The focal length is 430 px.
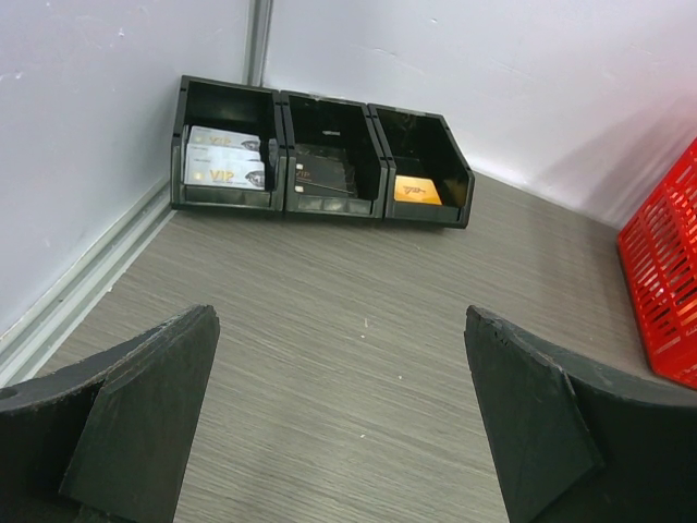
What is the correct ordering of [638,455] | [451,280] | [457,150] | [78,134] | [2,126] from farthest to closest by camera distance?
1. [457,150]
2. [451,280]
3. [78,134]
4. [2,126]
5. [638,455]

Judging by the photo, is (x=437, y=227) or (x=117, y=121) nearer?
(x=117, y=121)

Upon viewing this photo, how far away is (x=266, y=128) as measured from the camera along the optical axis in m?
0.566

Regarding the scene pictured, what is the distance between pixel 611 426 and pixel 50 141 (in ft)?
1.428

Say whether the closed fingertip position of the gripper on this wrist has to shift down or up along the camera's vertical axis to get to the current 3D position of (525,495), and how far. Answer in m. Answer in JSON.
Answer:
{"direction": "down", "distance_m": 0.037}

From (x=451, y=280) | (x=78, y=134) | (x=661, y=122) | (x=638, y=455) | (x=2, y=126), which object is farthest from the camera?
(x=661, y=122)

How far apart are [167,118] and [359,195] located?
0.256 metres

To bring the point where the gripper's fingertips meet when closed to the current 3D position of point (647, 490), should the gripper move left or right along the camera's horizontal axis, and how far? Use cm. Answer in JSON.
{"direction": "right", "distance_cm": 4.8}

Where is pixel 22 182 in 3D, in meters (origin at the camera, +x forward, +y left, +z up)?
(0.346, 0.268, 0.067)

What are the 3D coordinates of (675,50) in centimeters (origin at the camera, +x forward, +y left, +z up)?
(55.1, -42.4, 27.7)

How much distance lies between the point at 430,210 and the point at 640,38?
0.360 meters

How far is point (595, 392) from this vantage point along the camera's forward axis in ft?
0.240

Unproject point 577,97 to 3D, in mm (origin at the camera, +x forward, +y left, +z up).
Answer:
(619, -334, 243)

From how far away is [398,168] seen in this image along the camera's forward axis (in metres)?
0.633

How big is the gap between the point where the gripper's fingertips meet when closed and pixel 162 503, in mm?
74

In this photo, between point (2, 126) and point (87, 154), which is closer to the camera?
point (2, 126)

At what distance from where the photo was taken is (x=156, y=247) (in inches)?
17.40

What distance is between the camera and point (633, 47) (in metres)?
0.560

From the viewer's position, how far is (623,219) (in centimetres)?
72.5

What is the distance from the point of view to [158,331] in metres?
0.119

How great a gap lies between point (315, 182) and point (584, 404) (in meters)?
0.488

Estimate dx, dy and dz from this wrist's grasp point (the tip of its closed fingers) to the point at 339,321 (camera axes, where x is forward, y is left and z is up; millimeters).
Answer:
(294, 7, -42)

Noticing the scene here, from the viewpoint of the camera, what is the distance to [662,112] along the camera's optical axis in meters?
0.602

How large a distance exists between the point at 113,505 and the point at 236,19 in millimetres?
660

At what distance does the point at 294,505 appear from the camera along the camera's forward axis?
1.067 feet

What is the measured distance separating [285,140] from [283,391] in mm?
279
